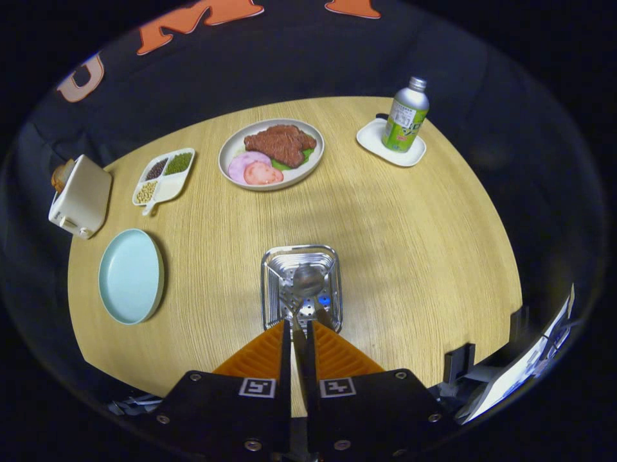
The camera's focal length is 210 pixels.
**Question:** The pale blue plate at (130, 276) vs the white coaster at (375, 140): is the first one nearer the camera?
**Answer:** Yes.

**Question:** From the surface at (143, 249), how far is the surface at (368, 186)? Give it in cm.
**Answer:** Around 44.7 centimetres.

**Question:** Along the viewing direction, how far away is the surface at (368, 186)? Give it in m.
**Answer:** Around 0.355 metres.

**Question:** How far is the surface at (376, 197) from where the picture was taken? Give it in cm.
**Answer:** Around 34.5 centimetres.

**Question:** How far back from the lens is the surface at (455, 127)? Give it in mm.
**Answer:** Around 535 millimetres.

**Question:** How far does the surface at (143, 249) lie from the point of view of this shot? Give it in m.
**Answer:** Around 0.314 metres.

